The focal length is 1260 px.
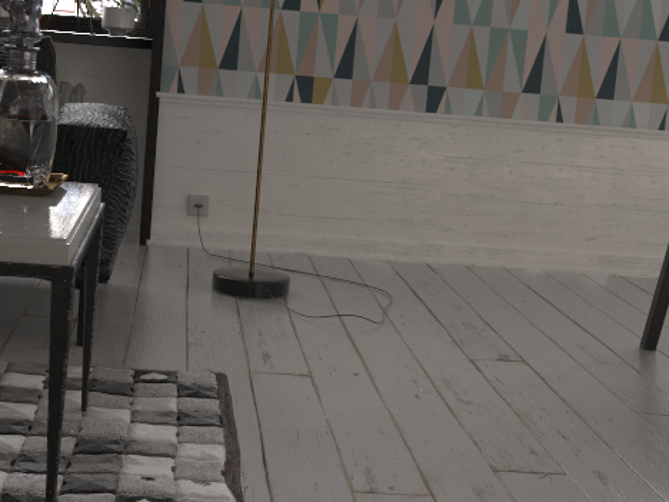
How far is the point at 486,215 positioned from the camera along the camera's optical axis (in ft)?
16.7

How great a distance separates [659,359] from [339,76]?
1.79 metres

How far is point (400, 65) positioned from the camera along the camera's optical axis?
494cm

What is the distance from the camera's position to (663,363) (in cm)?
371

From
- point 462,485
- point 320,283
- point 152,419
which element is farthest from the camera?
point 320,283

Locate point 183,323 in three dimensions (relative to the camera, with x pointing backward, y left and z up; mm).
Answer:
(-3665, 437, -211)

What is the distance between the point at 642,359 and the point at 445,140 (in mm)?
1545

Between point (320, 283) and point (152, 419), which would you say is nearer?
point (152, 419)

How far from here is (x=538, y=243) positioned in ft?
16.8

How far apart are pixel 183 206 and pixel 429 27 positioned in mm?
1189

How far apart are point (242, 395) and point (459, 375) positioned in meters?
0.66

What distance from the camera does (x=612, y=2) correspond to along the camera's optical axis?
16.4 ft

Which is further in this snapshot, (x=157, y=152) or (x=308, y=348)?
(x=157, y=152)

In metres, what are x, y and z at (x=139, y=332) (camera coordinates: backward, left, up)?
(-3.52, 0.54, -0.23)

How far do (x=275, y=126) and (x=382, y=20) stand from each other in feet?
1.92

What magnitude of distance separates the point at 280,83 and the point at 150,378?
212 centimetres

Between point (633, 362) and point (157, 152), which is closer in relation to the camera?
point (633, 362)

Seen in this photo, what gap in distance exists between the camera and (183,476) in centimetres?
238

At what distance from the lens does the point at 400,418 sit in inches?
116

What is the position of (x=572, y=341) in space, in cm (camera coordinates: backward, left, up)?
(-389, -72, -27)

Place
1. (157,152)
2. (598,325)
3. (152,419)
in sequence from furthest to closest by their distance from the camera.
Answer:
(157,152)
(598,325)
(152,419)

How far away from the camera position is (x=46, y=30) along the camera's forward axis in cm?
480

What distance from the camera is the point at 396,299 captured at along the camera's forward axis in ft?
14.1
